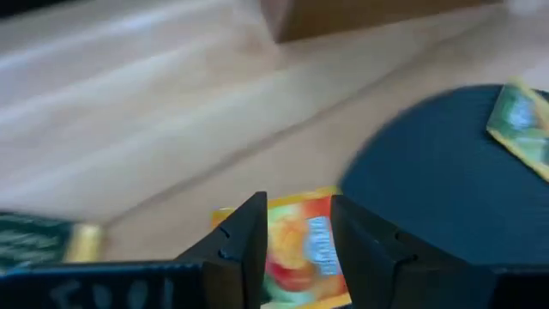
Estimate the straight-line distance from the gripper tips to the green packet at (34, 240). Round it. It's 13 centimeters.
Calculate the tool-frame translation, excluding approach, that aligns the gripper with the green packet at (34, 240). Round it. You'd move 13 centimeters to the left and 3 centimeters down.
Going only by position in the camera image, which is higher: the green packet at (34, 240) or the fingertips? The fingertips are higher in the camera image.
